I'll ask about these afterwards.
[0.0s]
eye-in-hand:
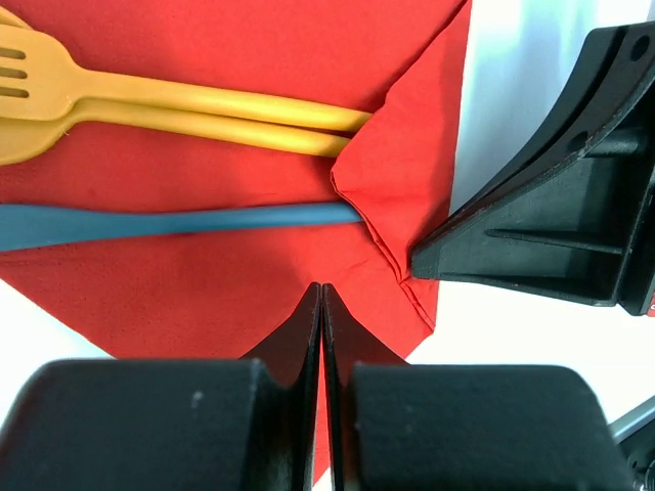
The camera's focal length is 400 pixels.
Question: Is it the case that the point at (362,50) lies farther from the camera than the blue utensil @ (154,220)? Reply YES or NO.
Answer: YES

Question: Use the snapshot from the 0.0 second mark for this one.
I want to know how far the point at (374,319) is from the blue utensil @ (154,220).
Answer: 10.3 cm

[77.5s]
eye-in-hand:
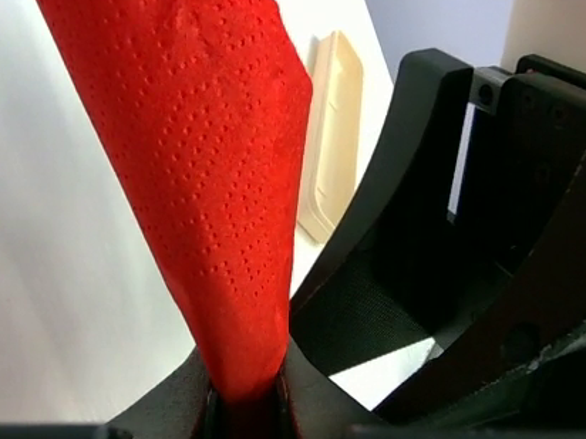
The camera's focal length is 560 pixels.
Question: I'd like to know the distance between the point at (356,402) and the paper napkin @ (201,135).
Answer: 4.9 cm

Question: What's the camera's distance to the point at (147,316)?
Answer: 23.6 cm

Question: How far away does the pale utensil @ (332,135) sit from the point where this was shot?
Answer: 41.2 cm

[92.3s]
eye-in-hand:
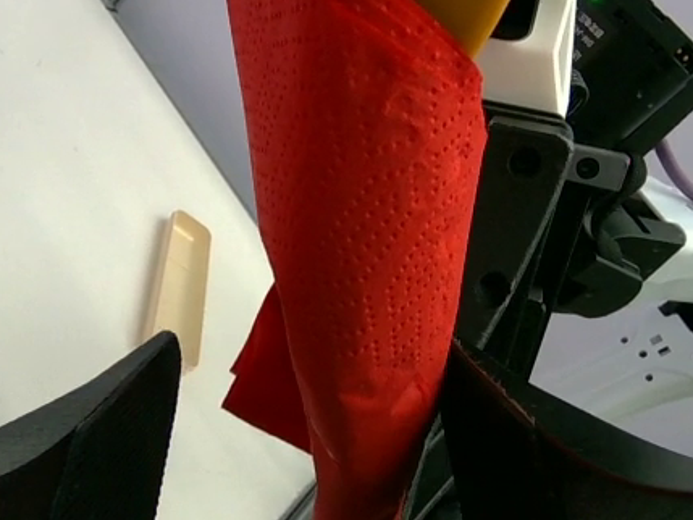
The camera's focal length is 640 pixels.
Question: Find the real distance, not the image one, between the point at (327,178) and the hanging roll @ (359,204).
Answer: 0.5 cm

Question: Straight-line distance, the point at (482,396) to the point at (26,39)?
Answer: 69.6 cm

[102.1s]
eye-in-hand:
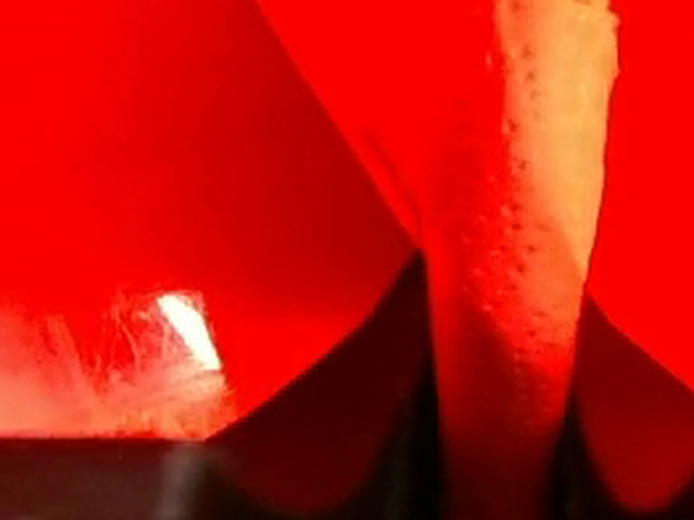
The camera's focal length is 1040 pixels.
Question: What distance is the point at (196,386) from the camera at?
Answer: 14.8 cm

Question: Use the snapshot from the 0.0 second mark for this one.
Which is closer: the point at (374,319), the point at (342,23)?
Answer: The point at (342,23)

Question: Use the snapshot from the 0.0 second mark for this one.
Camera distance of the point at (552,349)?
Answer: 25.1 cm

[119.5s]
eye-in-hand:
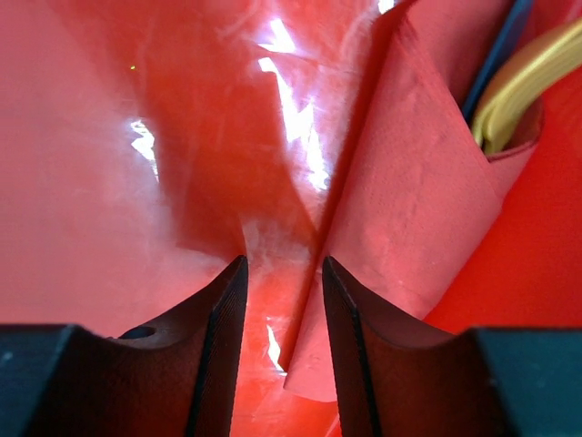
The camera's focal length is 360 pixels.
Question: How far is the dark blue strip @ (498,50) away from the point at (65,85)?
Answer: 13.8 cm

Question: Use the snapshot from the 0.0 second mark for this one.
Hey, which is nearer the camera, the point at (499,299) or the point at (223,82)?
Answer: The point at (223,82)

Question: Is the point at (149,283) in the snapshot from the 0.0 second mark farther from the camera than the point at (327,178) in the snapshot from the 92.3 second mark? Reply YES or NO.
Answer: YES

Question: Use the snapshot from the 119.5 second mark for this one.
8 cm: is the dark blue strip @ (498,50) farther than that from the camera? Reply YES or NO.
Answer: YES

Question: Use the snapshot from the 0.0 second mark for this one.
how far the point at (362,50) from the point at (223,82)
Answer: 5.7 cm

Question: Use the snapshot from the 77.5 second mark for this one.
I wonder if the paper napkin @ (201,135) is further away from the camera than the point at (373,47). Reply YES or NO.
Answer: NO

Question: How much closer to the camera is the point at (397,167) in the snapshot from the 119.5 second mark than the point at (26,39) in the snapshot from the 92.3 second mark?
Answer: 52.6 cm

